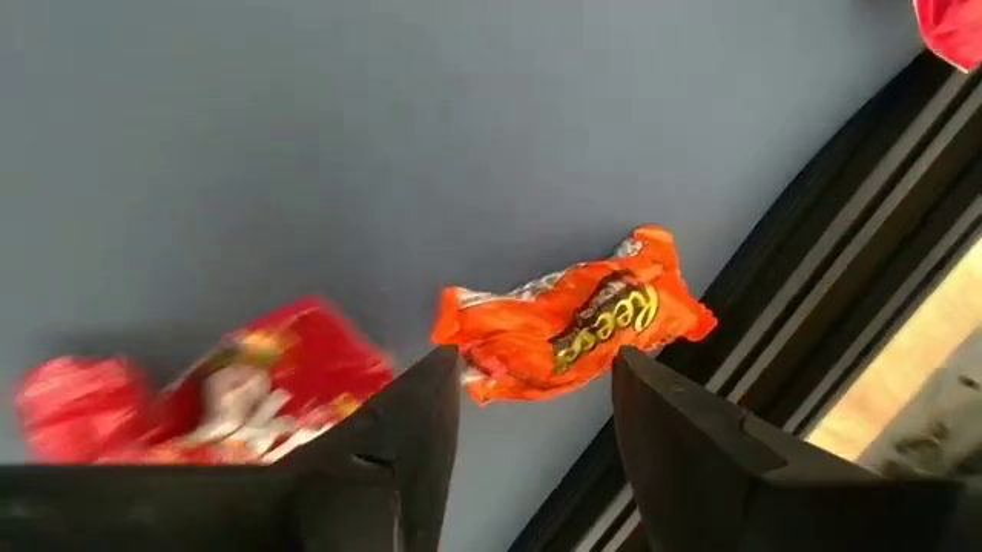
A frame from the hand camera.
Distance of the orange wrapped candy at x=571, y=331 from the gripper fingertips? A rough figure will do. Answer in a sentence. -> The Euclidean distance from the gripper fingertips to the orange wrapped candy at x=571, y=331 is 0.01 m.
